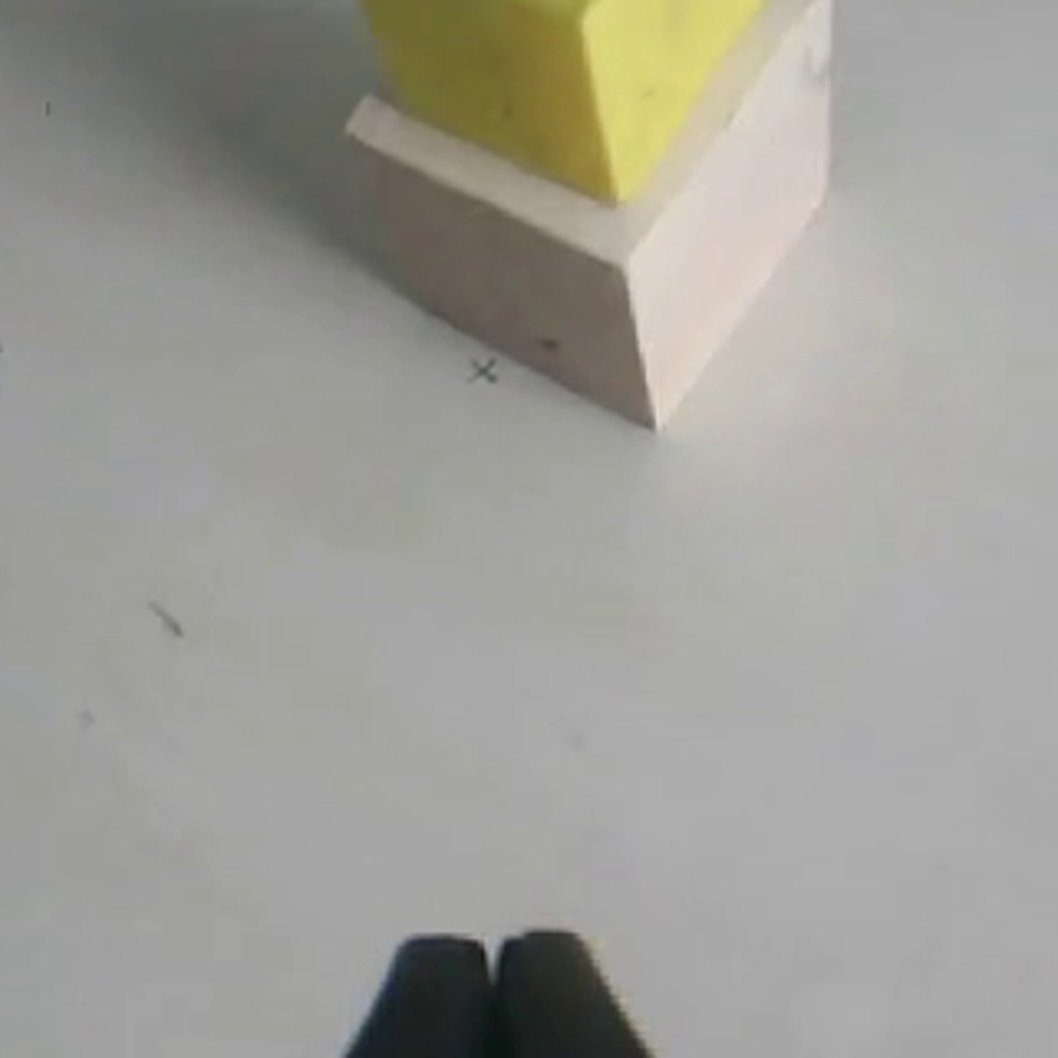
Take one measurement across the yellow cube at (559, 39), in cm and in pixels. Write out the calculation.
Real size ~ 7.8 cm
Edges: (377, 39), (736, 39)
Apparent size = 736 - 377 = 359 px
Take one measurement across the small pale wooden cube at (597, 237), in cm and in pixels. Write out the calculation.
Real size ~ 11.2 cm
Edges: (414, 294), (826, 166)
Apparent size = sqrt((826 - 414)**2 + (294 - 166)**2) = 431 px
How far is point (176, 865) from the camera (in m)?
0.409
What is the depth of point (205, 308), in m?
0.464
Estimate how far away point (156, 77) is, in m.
0.495
